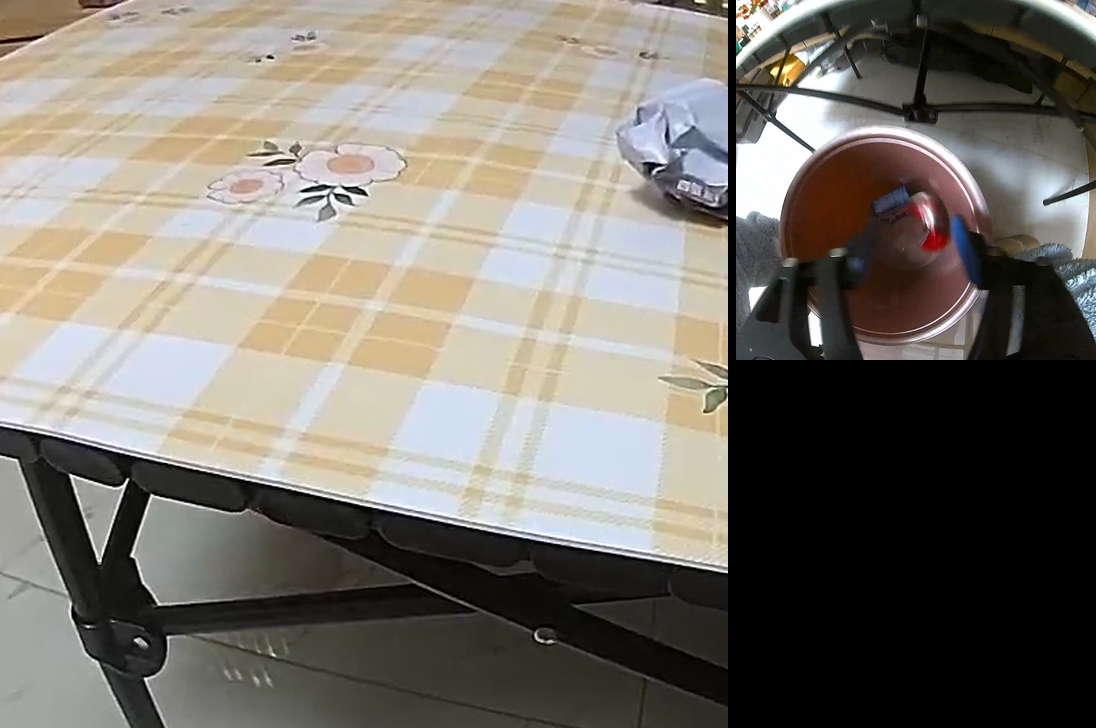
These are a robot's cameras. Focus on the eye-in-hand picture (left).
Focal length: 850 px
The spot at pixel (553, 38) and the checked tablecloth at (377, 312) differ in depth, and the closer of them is the checked tablecloth at (377, 312).
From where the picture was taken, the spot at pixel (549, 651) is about 69.4 cm away.
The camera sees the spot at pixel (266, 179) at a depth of 29.5 cm.
